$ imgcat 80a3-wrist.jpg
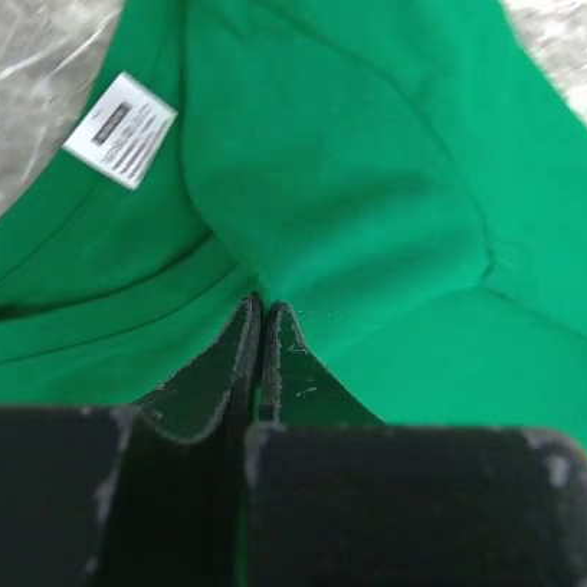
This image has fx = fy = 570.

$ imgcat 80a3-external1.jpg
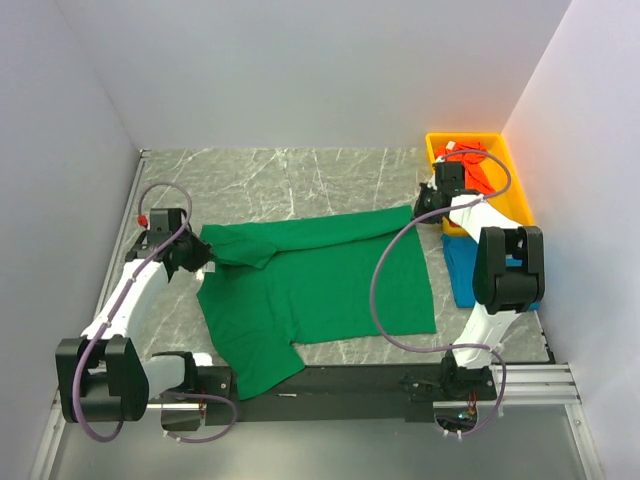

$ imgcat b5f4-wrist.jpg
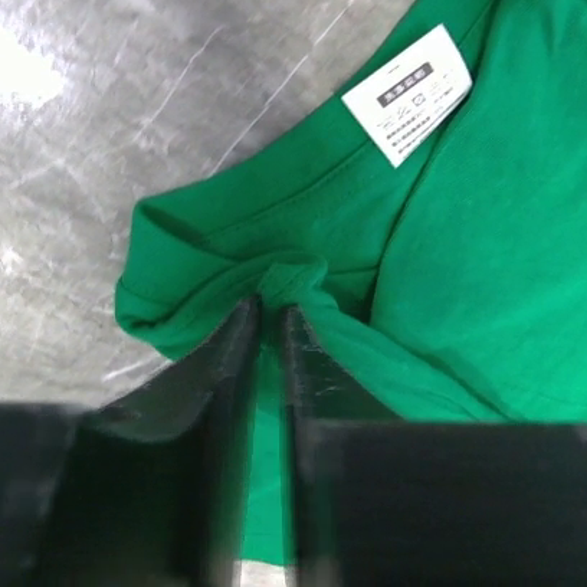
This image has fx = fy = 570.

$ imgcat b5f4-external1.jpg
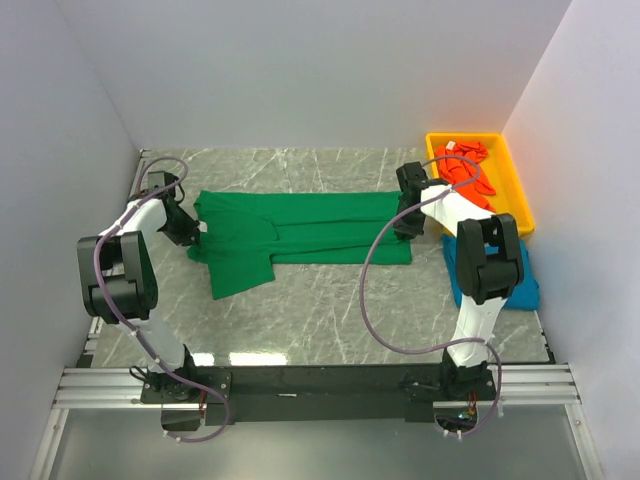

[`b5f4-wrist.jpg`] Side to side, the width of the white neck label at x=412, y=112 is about 3cm.
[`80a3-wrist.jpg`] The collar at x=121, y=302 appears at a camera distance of 22cm.
